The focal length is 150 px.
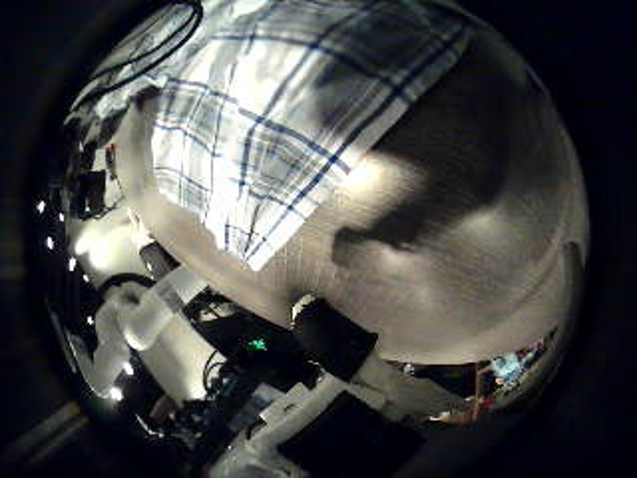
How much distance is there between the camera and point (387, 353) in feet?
0.400

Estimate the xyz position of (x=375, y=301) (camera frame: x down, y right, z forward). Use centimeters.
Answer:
(4.5, 4.1, 9.1)

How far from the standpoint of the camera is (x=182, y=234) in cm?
16.5

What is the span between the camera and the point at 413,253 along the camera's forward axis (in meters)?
0.067

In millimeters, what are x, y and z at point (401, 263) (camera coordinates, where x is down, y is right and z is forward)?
(15, 46, 72)

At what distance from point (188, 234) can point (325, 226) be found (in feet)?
0.592

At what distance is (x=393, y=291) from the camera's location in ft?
0.270

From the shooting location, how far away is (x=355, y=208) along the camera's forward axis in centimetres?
6.8

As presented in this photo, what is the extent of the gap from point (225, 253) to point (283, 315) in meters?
0.089

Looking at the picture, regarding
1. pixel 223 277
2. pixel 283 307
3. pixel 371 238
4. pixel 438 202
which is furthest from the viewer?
pixel 223 277

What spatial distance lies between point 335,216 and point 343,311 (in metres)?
0.078

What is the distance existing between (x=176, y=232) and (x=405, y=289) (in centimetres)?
27.8

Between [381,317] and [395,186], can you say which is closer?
[395,186]

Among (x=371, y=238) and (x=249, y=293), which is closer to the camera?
(x=371, y=238)

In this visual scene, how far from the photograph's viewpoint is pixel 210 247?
143 mm

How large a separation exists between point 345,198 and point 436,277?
68 mm

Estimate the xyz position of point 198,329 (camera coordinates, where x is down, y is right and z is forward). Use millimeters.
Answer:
(277, -338, 322)

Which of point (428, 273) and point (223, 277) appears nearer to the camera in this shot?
point (428, 273)

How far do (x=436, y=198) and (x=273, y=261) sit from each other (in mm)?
106

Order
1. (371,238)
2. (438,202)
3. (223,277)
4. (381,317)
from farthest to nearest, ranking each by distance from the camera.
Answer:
(223,277), (381,317), (371,238), (438,202)

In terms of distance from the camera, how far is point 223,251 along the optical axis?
13.4 centimetres

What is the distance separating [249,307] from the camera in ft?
0.585

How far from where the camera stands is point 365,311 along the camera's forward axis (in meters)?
0.100
